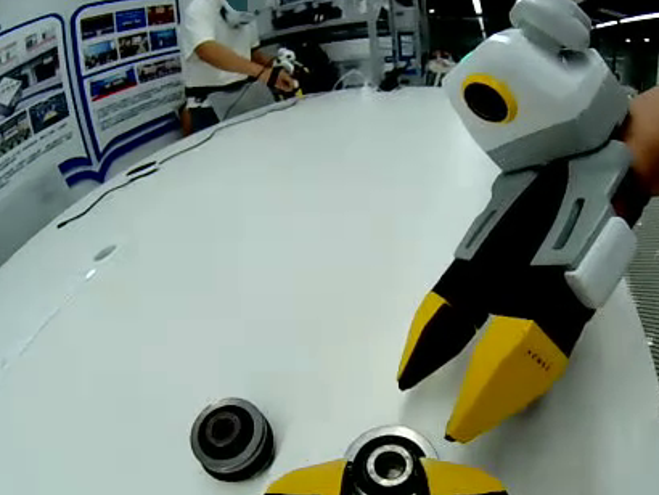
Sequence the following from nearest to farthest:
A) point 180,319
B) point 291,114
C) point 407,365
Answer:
point 407,365 < point 180,319 < point 291,114

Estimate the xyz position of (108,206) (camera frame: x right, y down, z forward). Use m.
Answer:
(-0.491, -0.110, 0.637)

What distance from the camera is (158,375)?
0.678ft

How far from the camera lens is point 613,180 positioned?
91mm

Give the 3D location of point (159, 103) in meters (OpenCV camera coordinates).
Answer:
(-1.318, -1.137, 2.221)

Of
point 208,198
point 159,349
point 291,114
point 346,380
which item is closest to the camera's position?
point 346,380

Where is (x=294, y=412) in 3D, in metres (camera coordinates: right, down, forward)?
(-0.021, 0.088, 0.168)

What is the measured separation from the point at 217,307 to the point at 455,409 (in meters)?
0.21

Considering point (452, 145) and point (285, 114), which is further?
point (285, 114)

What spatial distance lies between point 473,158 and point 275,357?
0.43 m

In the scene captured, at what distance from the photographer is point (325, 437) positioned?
5.95 inches

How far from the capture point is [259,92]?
1.60m

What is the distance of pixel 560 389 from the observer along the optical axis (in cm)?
14.3

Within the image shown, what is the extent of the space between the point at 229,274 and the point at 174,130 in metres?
2.60

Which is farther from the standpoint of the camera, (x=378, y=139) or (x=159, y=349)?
(x=378, y=139)

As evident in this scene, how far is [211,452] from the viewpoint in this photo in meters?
0.13

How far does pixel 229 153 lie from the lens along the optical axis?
738 mm

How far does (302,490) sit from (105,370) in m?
0.23

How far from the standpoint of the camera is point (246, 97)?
5.035 ft

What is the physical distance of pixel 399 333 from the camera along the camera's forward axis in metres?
0.20

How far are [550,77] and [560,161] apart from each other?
0.04 meters

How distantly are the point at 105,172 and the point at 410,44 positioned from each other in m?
3.10

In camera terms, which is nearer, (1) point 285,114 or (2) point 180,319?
(2) point 180,319
